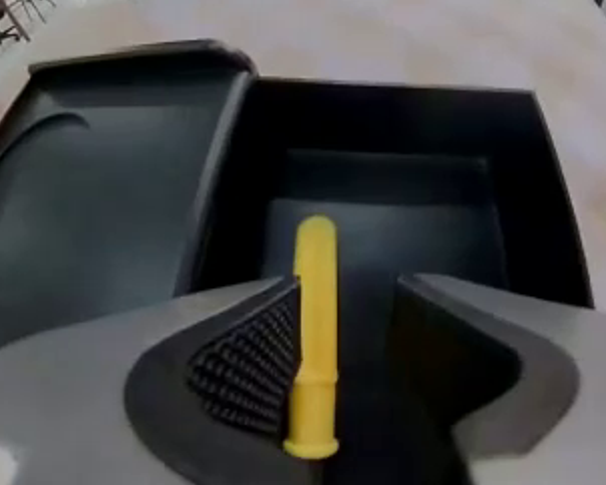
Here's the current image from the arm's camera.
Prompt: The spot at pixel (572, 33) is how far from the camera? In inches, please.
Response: 6.5 in

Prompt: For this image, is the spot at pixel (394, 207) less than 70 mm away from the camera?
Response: nope

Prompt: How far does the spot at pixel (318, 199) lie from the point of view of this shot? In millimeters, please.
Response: 185 mm

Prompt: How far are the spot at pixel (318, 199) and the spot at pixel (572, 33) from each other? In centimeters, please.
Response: 28.6 cm

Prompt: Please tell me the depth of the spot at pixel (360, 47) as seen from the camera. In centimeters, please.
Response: 19.8 cm

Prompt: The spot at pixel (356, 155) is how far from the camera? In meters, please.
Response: 0.185 m

